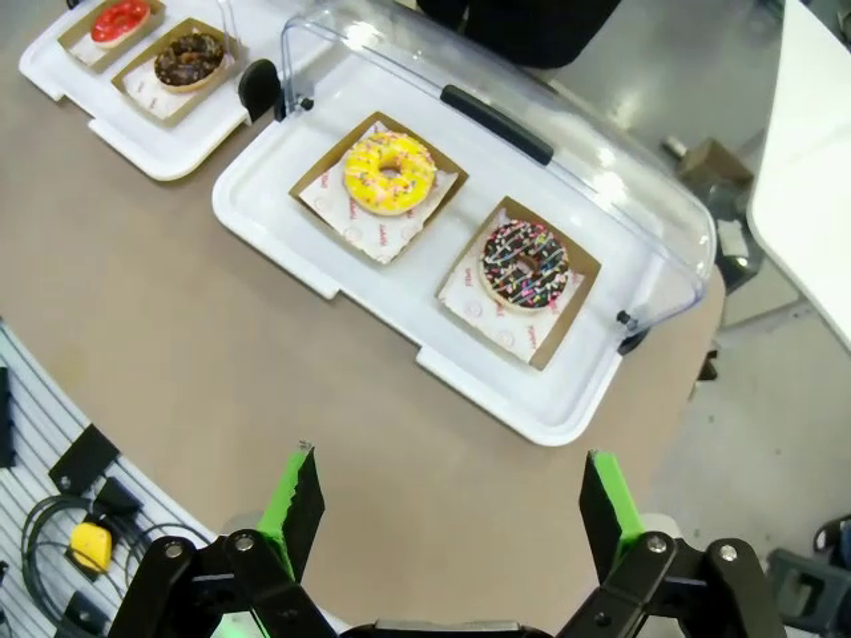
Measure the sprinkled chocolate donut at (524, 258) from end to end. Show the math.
Actual size ~ 9.1 cm
Opposite edges: (524, 222), (524, 310)
Size in pixels = 310 - 222 = 88 px
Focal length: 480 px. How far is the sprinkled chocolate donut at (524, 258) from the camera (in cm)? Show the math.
Depth = focal length * actual size / size in pixels = 480 * 9.1 / 88 = 49.6 cm
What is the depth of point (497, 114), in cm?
31.7
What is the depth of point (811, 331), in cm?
170.7
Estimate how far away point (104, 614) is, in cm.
47.0
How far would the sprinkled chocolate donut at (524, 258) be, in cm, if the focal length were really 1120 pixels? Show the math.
Depth = focal length * actual size / size in pixels = 1120 * 9.1 / 88 = 115.8 cm
